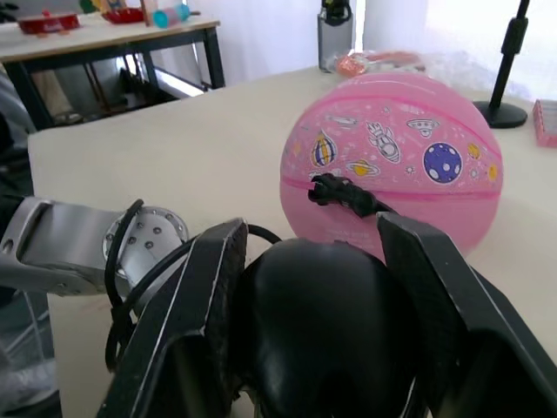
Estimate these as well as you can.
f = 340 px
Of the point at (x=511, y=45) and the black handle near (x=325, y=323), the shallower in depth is the black handle near (x=325, y=323).
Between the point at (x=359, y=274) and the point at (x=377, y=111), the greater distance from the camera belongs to the point at (x=377, y=111).
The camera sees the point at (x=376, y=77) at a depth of 0.249 m.
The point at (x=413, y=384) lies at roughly 0.065 m from the camera.
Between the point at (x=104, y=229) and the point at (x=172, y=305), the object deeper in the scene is the point at (x=104, y=229).
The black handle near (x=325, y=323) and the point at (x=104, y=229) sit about 0.220 m from each other.
